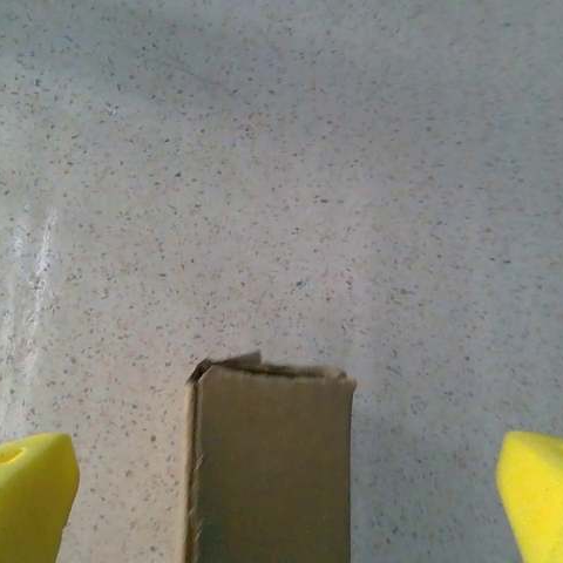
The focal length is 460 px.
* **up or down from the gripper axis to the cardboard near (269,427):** down
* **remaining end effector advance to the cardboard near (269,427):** 3.6 centimetres
